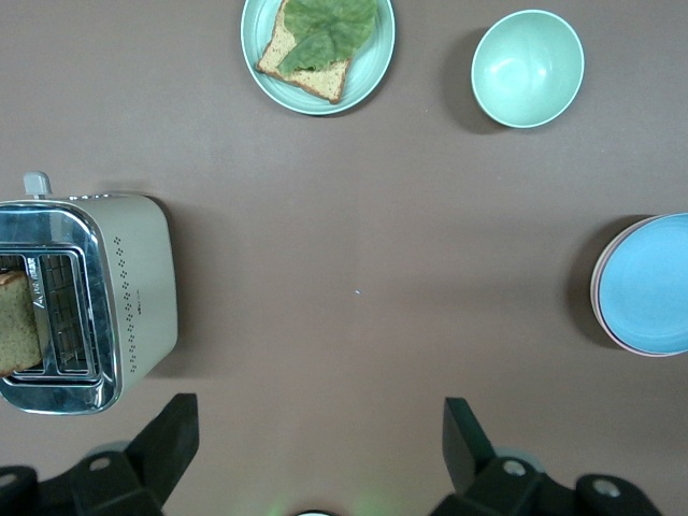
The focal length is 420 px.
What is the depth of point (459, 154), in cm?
57.6
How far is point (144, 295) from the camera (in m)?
0.524
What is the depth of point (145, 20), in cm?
55.6
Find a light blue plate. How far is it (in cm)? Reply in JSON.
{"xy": [643, 276], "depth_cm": 57.7}
